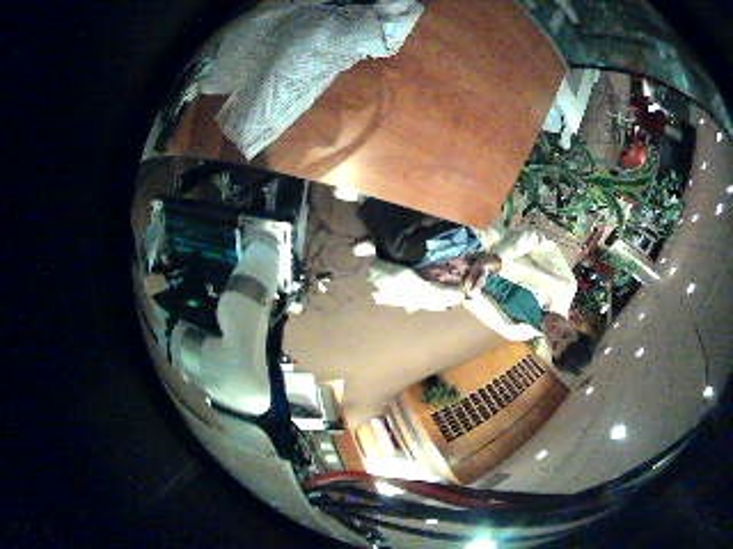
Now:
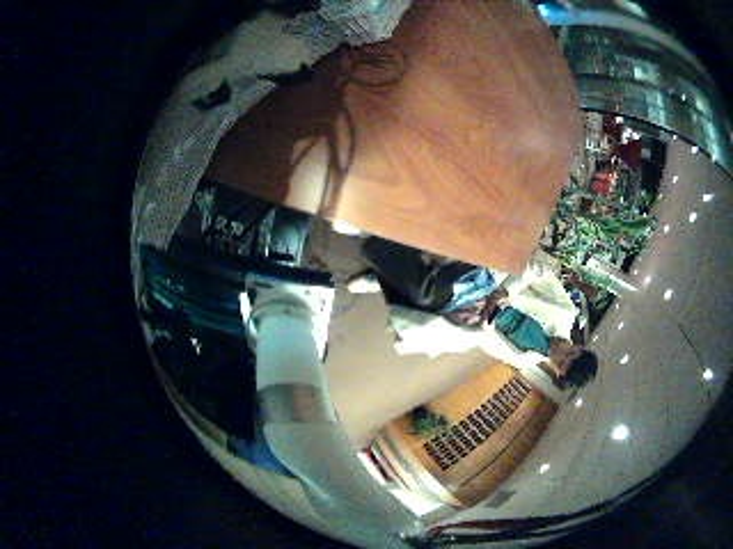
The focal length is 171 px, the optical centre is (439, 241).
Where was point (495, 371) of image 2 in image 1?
[509, 347]
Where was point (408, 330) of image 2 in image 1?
[382, 281]
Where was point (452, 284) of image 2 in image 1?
[426, 240]
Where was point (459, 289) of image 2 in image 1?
[432, 245]
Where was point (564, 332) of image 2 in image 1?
[561, 309]
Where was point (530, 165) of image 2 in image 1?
[462, 105]
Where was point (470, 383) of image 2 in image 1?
[485, 356]
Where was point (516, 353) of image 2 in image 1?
[508, 323]
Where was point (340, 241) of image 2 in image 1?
[343, 207]
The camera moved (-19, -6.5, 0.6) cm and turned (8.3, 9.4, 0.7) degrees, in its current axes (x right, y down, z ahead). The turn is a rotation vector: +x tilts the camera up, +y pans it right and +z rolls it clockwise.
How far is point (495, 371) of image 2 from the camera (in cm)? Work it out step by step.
Same point in image 1: (509, 347)
Lens distortion: too large to triangulate
Estimated depth ≈ 435.2 cm
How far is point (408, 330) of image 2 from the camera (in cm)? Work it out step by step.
Same point in image 1: (382, 281)
Lens distortion: small
Without the rotation = (382, 281) rotated by (-8.3, -9.4, -0.7) degrees = (346, 313)
Parallax in x = 346 - 408 = -62 px
Pixels from centre = 346 - 439 = -93 px
Depth = (focal length · move right - pixels from centre · move ahead) / parallax = (171 · (-19) - (-93) · 0.6) / (-62) = (-3249 - (-55.8)) / (-62) = -3193.2 / (-62) = 51.5 cm
